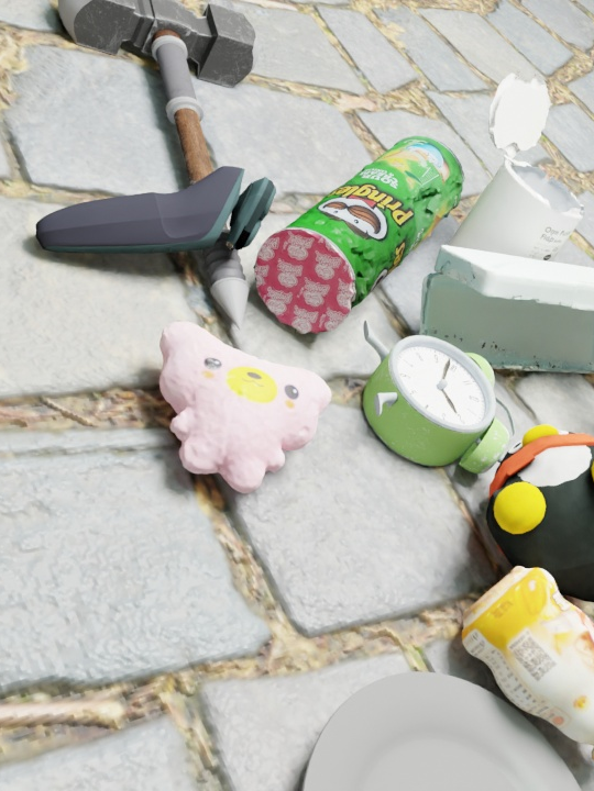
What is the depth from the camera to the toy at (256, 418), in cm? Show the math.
Opposite edges: (161, 334), (329, 403)
Physical size parallel to the image plane ≈ 10.0 cm
Size in the image = √((329 − 161)² + (403 − 334)²) = 182 px
Focal length ≈ 1010 px
Distance from the camera = focal length × physical size / size in the image = 1010 × 10.0 / 182 = 55.5 cm
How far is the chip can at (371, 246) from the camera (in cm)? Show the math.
Opposite edges: (270, 312), (442, 144)
Physical size parallel to the image plane ≈ 17.3 cm
Size in the image = √((442 − 270)² + (312 − 144)²) = 240 px
Distance from the camera = focal length × physical size / size in the image = 1010 × 17.3 / 240 = 72.8 cm
